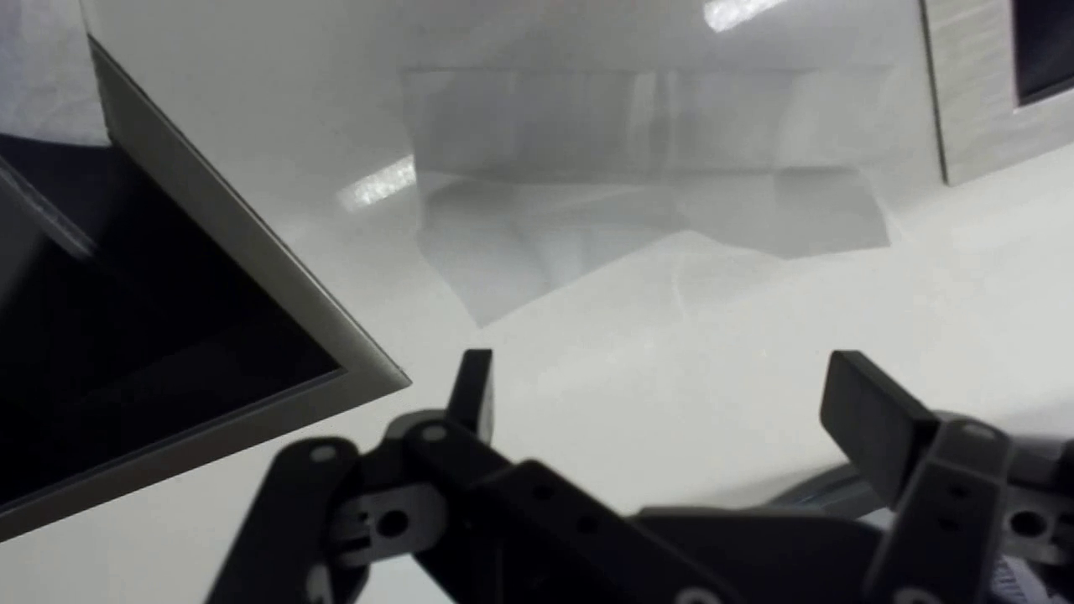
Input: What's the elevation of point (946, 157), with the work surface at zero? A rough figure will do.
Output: Its height is 0 mm.
